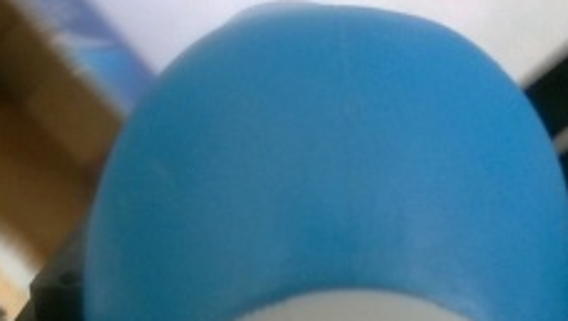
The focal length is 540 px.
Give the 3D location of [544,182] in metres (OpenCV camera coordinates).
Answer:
(0.041, 0.004, 0.088)

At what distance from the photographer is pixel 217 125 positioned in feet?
0.267

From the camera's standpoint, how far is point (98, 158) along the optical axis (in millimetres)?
425

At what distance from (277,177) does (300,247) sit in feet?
0.034

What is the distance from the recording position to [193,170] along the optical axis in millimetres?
80

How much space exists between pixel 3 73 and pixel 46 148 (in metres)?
0.065

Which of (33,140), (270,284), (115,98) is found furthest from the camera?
(33,140)

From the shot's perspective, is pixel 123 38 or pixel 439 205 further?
pixel 123 38

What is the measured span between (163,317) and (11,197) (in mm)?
267

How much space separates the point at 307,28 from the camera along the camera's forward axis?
91 millimetres

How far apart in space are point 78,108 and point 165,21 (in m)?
0.095

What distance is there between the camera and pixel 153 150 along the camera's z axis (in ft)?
0.275

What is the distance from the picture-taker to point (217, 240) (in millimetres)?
76

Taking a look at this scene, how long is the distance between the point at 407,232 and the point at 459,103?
0.023 meters

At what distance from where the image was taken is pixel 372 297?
0.229 ft

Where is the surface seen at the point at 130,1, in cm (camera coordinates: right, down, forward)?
(-11.3, -11.6, 40.0)

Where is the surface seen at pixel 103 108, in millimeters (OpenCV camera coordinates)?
(-141, -40, 414)

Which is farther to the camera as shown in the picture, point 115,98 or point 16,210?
point 16,210

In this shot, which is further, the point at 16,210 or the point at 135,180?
the point at 16,210

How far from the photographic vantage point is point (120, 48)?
376 millimetres

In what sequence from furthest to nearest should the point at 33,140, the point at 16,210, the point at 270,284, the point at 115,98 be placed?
1. the point at 33,140
2. the point at 16,210
3. the point at 115,98
4. the point at 270,284

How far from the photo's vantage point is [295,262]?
0.243ft

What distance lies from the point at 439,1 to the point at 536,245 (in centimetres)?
37.8
